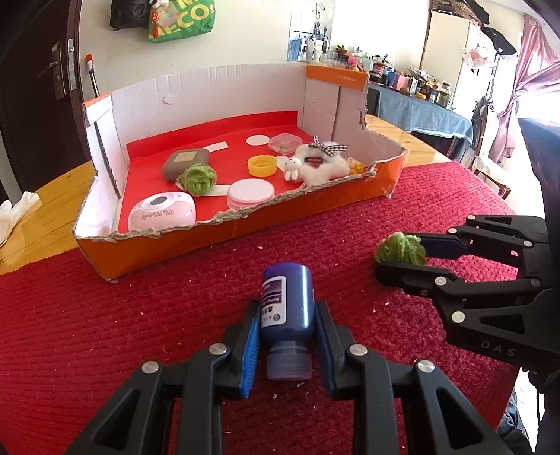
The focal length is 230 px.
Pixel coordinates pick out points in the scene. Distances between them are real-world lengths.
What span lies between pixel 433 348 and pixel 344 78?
280 millimetres

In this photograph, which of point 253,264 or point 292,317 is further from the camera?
point 253,264

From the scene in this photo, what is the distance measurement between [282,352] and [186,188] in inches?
5.98

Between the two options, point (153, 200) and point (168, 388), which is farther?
point (153, 200)

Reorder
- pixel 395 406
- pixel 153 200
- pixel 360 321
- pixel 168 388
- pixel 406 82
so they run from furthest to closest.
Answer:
pixel 406 82
pixel 153 200
pixel 360 321
pixel 395 406
pixel 168 388

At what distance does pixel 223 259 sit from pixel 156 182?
13.7cm

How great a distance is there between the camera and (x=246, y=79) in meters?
0.27

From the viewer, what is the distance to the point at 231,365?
0.07m

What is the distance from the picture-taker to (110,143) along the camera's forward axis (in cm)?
19.0

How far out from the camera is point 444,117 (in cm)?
100.4

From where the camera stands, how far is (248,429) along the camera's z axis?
75 mm

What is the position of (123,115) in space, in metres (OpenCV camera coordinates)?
(-0.196, -0.146, 0.213)

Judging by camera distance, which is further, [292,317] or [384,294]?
[384,294]

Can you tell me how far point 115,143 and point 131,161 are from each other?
4.2 centimetres

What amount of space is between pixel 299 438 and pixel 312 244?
12.6 cm

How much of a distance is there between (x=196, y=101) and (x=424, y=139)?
1.87m

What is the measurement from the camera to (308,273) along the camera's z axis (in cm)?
11.7

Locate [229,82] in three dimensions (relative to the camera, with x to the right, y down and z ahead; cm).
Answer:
(-6.9, -19.7, 25.9)

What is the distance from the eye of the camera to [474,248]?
11.9cm

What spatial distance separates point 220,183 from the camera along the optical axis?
8.46 inches

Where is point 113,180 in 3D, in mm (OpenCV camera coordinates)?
(-173, -53, 189)

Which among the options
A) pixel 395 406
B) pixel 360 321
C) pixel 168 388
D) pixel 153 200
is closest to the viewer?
pixel 168 388

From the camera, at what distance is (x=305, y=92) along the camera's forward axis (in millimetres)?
305
